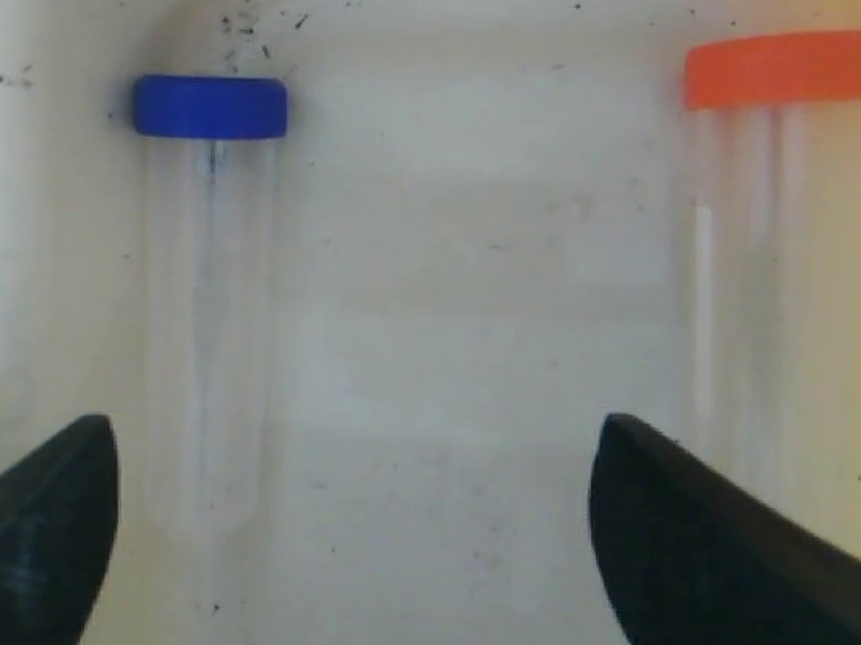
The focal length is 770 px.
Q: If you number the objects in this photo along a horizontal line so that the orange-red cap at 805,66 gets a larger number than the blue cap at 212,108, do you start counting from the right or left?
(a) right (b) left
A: (b)
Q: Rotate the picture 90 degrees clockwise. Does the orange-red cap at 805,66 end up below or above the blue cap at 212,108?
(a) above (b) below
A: (b)
